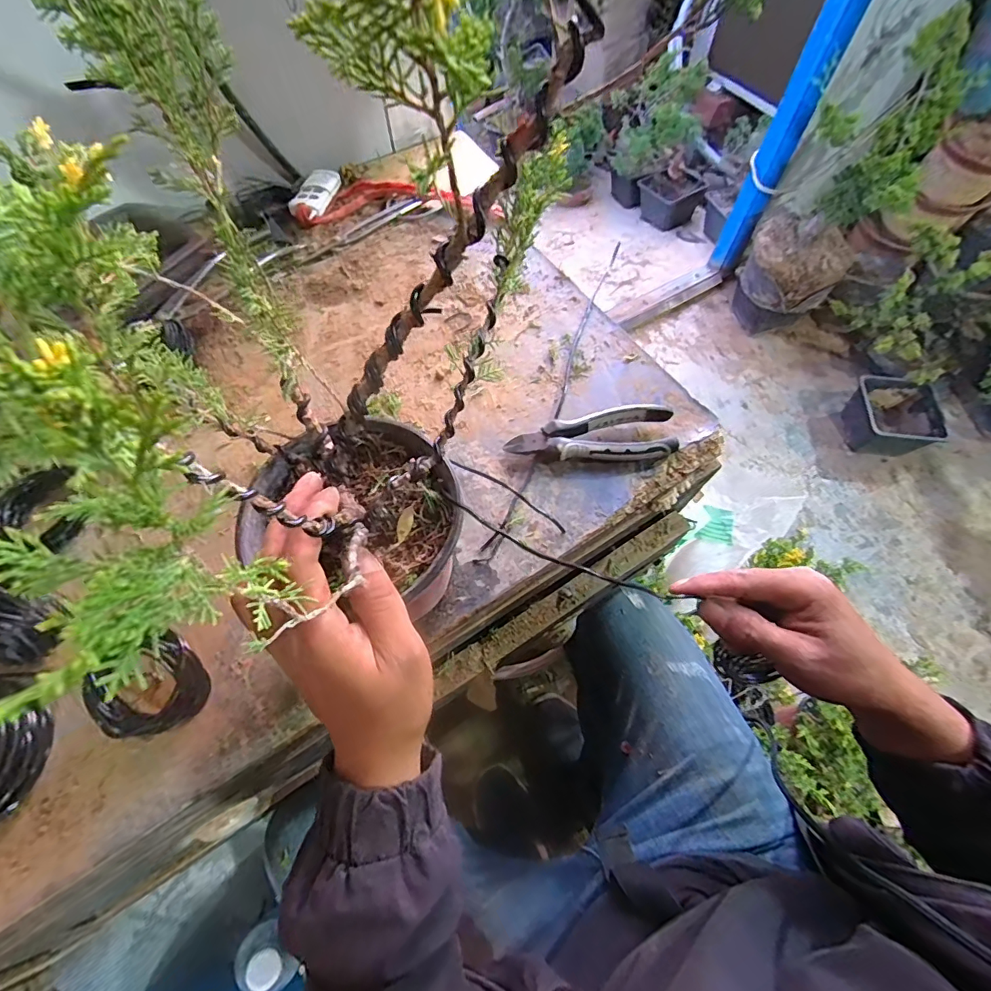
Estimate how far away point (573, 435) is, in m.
0.41
